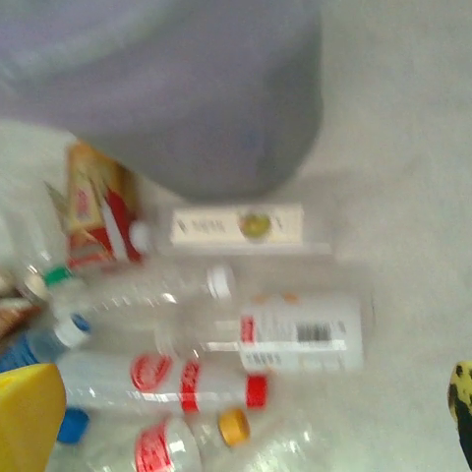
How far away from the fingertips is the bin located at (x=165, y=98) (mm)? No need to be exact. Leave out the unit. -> 141
